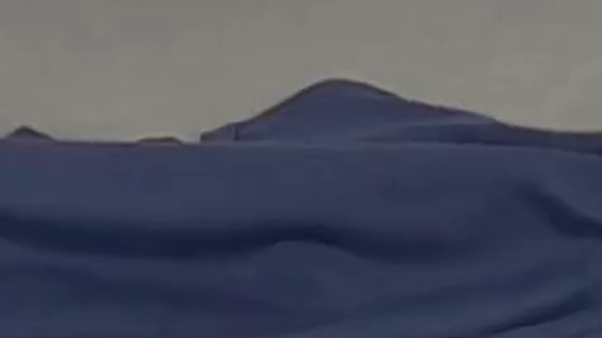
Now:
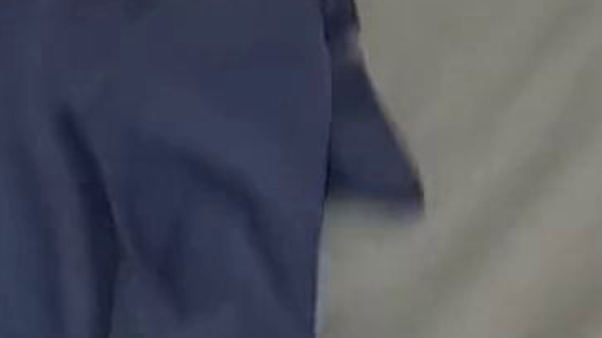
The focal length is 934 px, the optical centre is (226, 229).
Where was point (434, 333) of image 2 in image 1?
out of view
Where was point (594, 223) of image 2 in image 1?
out of view
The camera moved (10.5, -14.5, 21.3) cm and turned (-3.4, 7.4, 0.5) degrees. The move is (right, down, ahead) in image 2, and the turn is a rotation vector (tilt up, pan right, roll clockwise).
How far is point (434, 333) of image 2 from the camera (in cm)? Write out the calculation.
In image 1: out of view, so can't triangulate
Estimated depth ≈ 29.8 cm
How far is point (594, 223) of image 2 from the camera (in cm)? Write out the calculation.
In image 1: out of view, so can't triangulate
Estimated depth ≈ 33.1 cm
